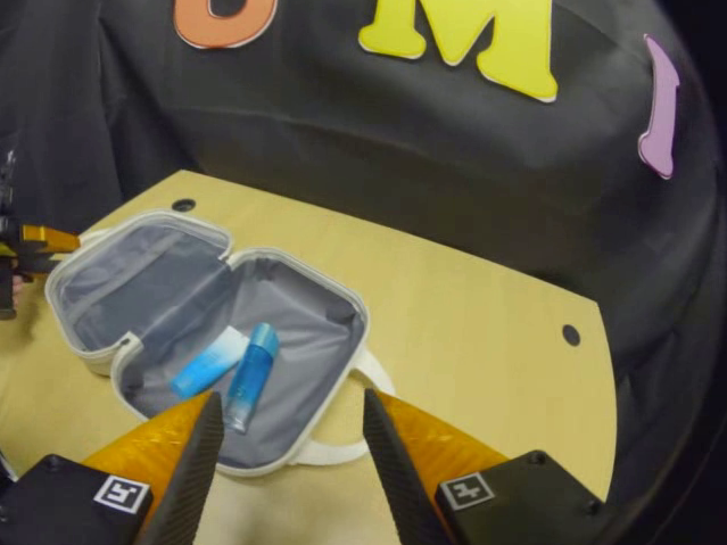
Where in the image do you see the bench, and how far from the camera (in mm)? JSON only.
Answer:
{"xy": [496, 368], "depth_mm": 520}

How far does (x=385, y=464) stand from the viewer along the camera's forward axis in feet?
0.370

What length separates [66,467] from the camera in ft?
0.194

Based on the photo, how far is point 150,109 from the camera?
63.3cm

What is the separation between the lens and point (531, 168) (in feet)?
2.114

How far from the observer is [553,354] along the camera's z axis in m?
0.560

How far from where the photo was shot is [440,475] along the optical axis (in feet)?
0.295

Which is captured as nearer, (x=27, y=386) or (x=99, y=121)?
(x=27, y=386)

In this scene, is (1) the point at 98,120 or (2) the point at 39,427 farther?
(1) the point at 98,120

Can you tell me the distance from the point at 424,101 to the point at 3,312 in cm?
76.1

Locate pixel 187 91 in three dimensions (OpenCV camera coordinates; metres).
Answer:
(-0.338, -0.428, 0.620)

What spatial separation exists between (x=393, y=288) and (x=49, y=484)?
583 millimetres

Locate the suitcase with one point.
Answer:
[291, 305]

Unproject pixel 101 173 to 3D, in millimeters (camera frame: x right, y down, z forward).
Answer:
(-591, -272, 683)

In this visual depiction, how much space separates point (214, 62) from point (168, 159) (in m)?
0.275

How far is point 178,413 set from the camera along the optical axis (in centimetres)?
11.4

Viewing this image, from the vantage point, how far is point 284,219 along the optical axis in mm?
718

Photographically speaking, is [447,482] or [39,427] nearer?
[447,482]

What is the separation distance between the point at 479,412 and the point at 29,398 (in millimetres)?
605
